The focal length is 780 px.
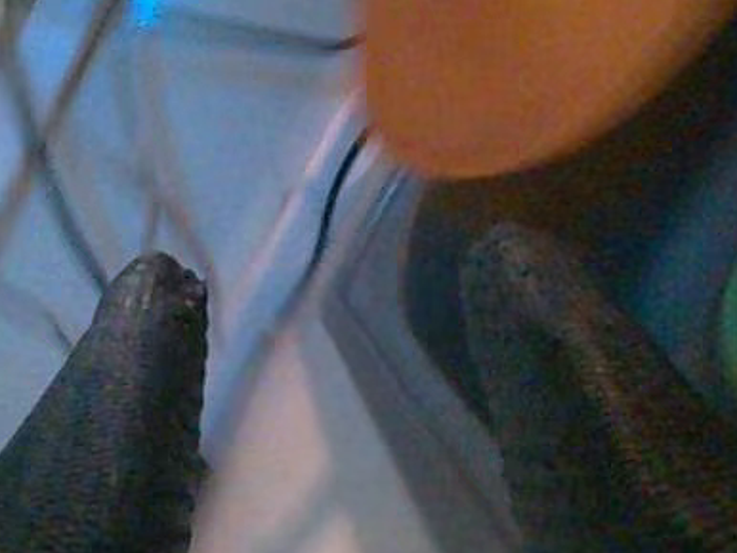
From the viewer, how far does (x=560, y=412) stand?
0.253 feet

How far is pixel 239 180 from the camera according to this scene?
19.87 inches

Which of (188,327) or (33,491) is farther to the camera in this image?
(188,327)

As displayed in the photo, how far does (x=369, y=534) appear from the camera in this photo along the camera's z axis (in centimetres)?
28.3

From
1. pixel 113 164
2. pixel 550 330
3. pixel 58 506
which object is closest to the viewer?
pixel 58 506

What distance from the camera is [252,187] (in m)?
0.51

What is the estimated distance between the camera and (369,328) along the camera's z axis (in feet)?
1.28

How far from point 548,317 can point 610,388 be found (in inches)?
0.47

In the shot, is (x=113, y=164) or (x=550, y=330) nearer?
(x=550, y=330)

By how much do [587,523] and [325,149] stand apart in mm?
454

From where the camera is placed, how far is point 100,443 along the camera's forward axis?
0.212ft

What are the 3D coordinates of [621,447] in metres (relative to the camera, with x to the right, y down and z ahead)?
(0.021, 0.014, 0.067)

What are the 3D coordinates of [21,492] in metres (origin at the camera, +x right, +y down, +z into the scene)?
(-0.029, 0.018, 0.061)

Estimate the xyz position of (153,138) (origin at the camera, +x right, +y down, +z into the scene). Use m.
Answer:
(-0.140, -0.089, 0.482)

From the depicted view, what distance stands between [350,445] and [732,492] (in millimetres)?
283

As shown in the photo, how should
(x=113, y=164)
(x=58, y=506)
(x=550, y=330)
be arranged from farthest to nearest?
(x=113, y=164) > (x=550, y=330) > (x=58, y=506)

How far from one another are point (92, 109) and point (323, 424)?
25.0 centimetres

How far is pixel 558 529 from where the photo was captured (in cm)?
7.7

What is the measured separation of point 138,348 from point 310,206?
0.44m

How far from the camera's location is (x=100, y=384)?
70mm

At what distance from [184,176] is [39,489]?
1.478 feet

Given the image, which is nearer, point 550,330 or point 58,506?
point 58,506

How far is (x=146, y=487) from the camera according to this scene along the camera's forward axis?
67 millimetres
